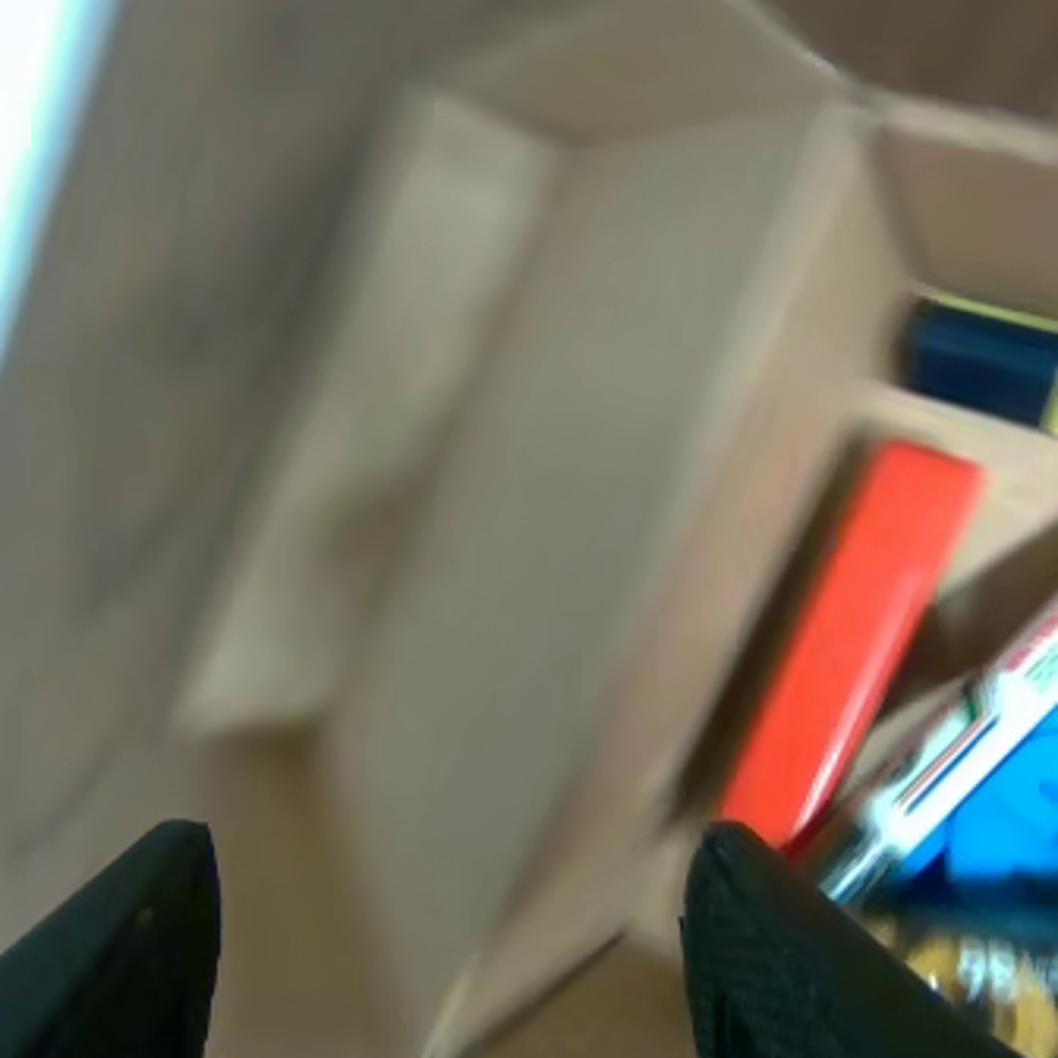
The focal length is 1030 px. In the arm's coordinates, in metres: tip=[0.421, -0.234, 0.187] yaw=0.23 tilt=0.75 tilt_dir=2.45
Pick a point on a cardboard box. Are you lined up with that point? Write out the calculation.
Cardboard box: pixel (669, 215)
Going straight down, the gripper lands at: (771, 743)
Error right in the picture ≈ -0.010 m
Error up in the picture ≈ 0.109 m
Picture right, in the arm's axes = (cos(yaw), sin(yaw)) = (cos(0.23), sin(0.23)) = (0.974, 0.228)
Picture up, in the arm's axes = (-sin(yaw), cos(yaw)) = (-0.228, 0.974)
Move = error right · picture right + error up · picture up = -0.010 · (0.974, 0.228) + 0.109 · (-0.228, 0.974) = (-0.035, 0.104) m
Target = tip + move = (0.421, -0.234) + (-0.035, 0.104) = (0.386, -0.130) m
Length of the move = √((-0.035)² + 0.104²) = 0.110 m
Lined up (within 0.02 m)? 0.110 ≥ 0.02, so no
